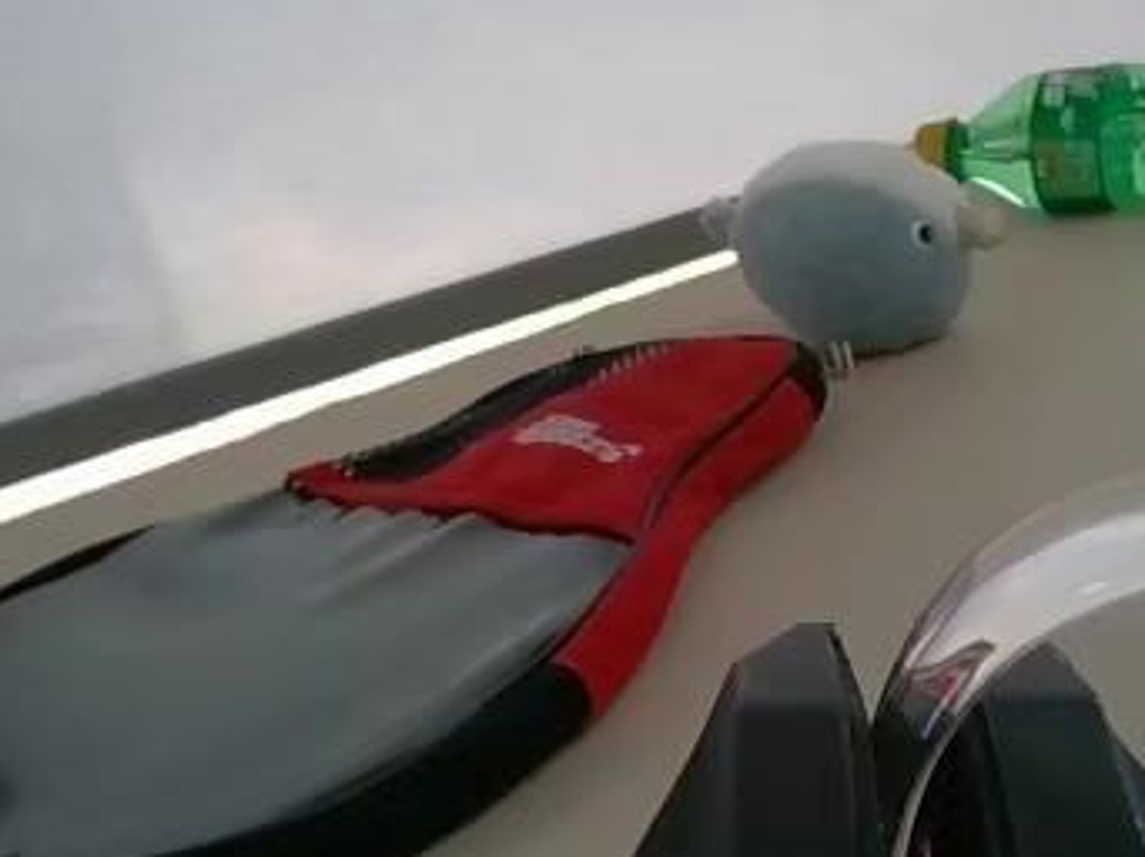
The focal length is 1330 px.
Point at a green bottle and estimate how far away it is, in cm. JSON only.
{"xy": [1113, 135], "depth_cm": 55.6}
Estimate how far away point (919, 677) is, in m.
0.081
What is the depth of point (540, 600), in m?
0.287
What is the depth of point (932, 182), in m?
0.435
